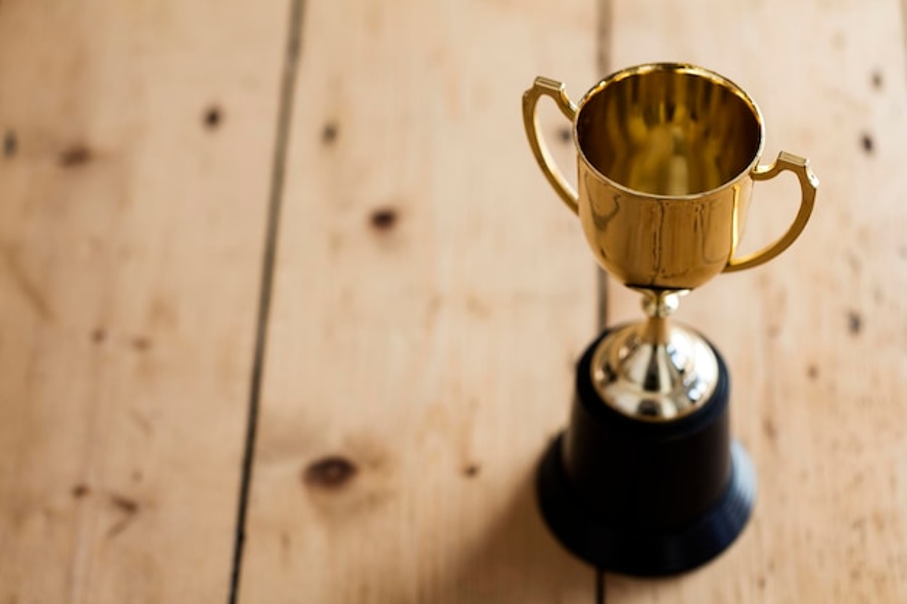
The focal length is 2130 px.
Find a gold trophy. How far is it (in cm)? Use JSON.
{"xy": [658, 368], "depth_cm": 58.9}
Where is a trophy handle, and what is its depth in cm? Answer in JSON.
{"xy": [538, 139], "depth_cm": 56.5}
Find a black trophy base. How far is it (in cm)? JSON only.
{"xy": [645, 484], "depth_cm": 60.7}
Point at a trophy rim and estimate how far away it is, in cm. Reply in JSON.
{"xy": [680, 70], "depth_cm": 56.0}
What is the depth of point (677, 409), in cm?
59.2
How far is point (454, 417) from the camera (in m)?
0.663
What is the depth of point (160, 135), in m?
0.746
